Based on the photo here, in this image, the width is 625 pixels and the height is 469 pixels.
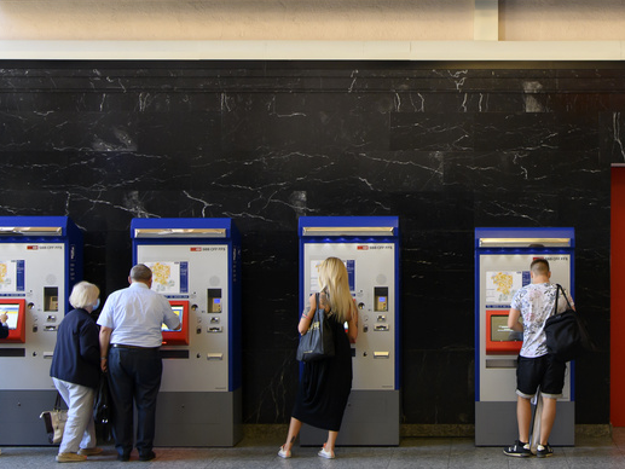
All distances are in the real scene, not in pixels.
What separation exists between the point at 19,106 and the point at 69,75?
515 millimetres

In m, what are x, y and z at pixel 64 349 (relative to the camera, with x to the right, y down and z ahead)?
(-1.85, 0.86, 8.10)

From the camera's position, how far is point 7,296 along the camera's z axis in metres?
8.70

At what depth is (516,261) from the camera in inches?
314

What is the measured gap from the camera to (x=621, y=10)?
823 centimetres

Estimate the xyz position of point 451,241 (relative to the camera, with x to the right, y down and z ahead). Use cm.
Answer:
(121, 6, 852)

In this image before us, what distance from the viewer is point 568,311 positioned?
755 cm

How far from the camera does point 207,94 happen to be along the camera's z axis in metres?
8.83

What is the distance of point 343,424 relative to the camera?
831 cm

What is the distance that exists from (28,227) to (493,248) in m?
3.80

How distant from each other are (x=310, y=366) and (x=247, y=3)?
324 cm

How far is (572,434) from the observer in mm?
7995

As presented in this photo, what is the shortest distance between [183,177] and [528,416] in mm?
3610

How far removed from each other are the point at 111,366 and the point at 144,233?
1075mm

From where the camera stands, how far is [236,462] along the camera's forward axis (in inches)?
316

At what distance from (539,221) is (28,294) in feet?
14.1

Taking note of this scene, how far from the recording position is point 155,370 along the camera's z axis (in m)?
8.17

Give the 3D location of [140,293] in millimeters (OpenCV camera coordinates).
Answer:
(-1297, 440, 8086)
